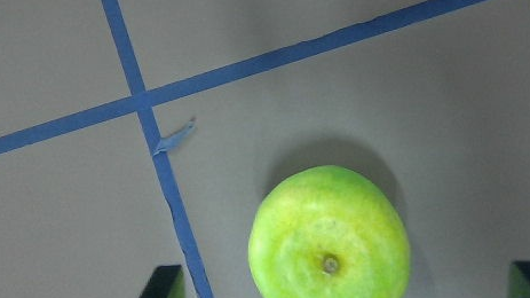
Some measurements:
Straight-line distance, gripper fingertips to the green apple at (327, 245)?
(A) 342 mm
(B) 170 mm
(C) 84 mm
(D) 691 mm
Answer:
C
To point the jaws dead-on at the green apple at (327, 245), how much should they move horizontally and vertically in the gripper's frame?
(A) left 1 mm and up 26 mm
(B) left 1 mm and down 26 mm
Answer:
B
